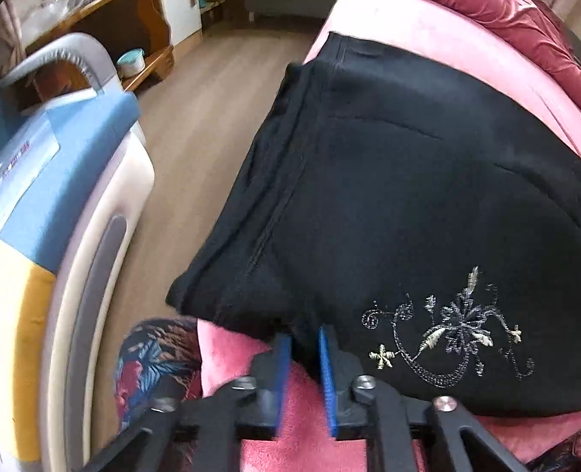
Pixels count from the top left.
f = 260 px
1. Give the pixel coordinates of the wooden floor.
(x=206, y=90)
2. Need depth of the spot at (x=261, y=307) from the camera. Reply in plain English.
11.6 cm or so.
